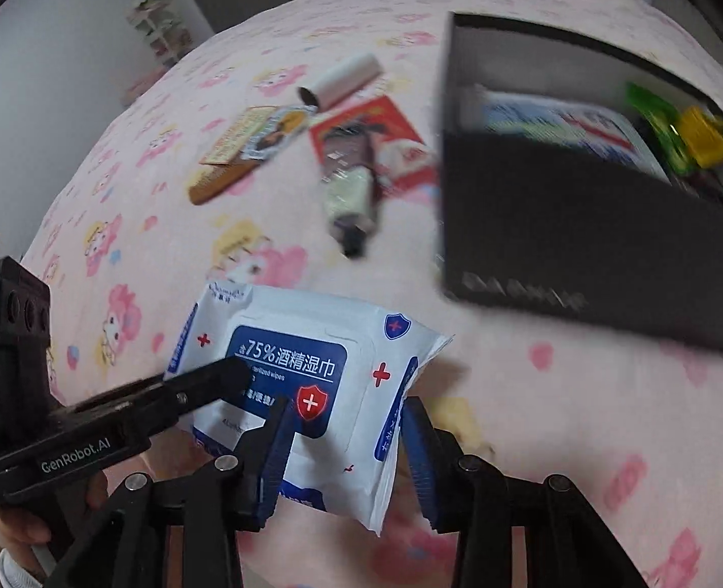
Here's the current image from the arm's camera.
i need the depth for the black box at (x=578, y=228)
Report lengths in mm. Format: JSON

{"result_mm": 100}

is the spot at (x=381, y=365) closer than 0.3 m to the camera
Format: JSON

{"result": true}

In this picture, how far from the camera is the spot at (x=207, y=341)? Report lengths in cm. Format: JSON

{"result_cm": 16.2}

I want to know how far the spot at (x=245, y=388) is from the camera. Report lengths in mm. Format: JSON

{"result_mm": 142}

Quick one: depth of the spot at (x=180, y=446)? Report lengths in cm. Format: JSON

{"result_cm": 16.9}

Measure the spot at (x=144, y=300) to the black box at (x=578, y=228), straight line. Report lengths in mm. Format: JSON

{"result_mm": 313}

